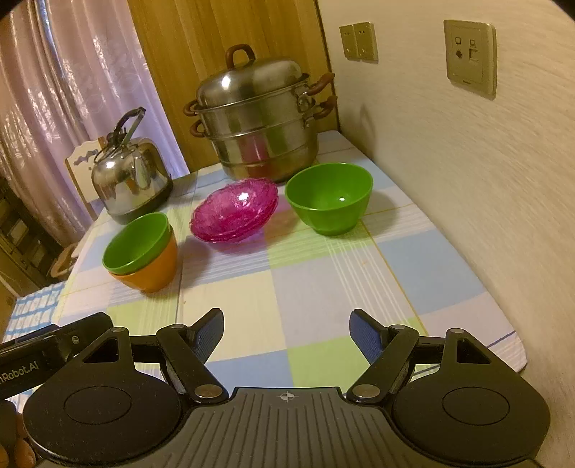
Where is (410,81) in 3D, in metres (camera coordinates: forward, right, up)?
(0.344, 0.206, 0.272)

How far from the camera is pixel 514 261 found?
241 mm

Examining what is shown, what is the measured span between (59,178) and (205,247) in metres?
1.80

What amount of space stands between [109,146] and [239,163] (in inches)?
16.86

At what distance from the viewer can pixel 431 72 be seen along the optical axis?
0.931ft

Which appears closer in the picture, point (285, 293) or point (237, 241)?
point (285, 293)

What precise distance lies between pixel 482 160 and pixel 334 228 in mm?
253

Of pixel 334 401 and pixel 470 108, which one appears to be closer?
pixel 334 401

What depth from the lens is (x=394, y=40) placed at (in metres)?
0.33

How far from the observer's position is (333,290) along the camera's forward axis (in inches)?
14.77

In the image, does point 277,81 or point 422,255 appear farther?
point 277,81

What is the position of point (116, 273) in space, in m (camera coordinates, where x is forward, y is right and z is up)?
(0.390, -0.281, -0.041)

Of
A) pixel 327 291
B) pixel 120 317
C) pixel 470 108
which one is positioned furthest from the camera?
pixel 120 317

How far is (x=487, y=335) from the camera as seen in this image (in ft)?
0.85

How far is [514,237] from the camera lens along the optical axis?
23.5cm

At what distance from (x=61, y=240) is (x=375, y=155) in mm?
2456

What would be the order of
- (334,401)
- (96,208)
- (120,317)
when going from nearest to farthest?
(334,401) < (120,317) < (96,208)

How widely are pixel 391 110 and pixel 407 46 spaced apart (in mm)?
157

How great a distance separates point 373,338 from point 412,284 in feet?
0.95

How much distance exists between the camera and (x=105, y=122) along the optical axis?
129.8 centimetres

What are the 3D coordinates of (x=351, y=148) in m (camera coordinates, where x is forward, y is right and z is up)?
(0.682, 0.181, 0.271)

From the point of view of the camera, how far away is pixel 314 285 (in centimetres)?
39.0

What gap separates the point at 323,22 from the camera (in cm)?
55.8
